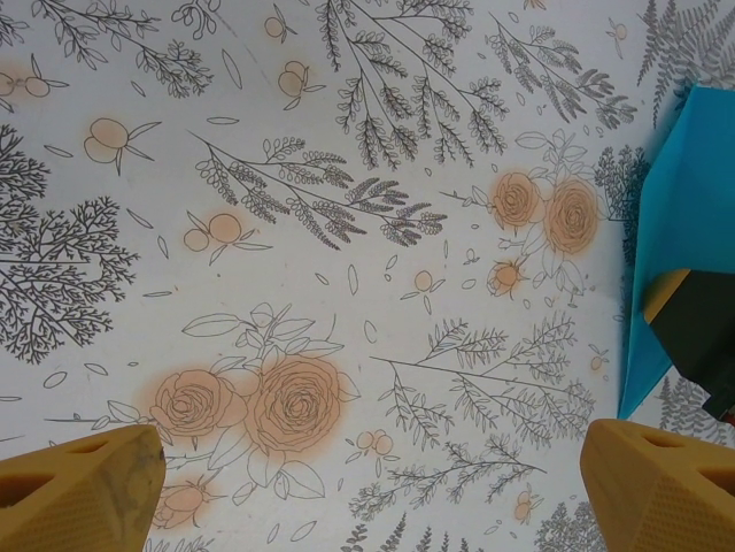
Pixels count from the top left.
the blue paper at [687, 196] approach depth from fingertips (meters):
0.194
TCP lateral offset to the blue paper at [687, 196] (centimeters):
18.9 to the right
